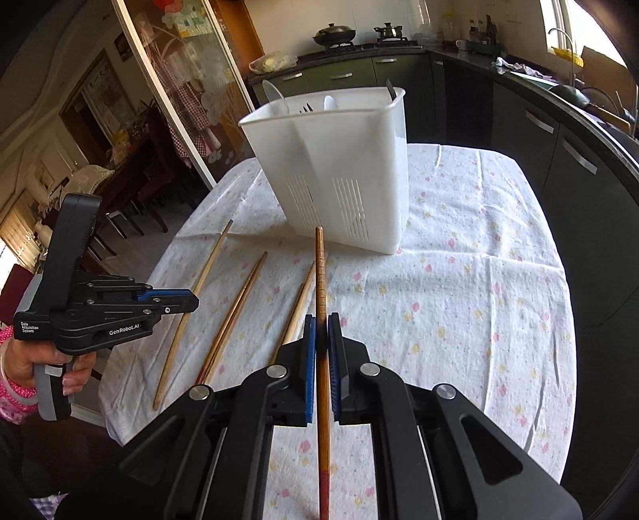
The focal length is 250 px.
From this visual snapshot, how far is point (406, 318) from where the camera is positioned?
20.9 cm

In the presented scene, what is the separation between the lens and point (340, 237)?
0.270 metres

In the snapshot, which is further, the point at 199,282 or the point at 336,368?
the point at 199,282

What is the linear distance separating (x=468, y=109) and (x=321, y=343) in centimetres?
128.5

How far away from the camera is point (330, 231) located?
0.889 feet

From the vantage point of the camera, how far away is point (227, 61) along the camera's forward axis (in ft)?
3.747

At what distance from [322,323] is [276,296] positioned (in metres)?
0.155

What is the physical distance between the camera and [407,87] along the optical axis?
1.305m

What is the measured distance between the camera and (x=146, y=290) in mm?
199

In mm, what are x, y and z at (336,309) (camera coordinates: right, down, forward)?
(19, 44, 234)

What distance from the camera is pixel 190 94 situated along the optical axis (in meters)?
0.911

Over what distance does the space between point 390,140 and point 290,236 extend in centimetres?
19.0

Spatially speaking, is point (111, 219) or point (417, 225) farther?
point (111, 219)

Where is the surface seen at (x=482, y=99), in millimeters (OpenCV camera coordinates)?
(676, -674, 666)

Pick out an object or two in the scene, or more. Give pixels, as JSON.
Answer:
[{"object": "dark countertop", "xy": [505, 77]}, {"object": "wok", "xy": [333, 34]}, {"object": "glass sliding door", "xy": [179, 80]}]

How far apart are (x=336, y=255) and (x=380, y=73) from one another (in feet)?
5.435

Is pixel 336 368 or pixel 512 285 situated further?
pixel 512 285

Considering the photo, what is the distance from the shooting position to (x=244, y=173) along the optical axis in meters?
0.480
